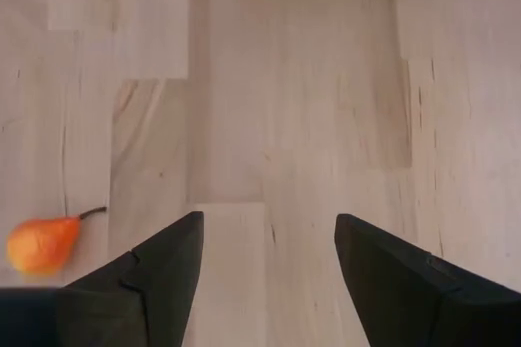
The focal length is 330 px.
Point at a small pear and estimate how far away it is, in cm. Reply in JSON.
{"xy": [41, 243], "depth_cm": 16.3}
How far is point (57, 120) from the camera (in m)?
0.20
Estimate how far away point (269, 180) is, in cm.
19.6
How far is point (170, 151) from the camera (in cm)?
19.8
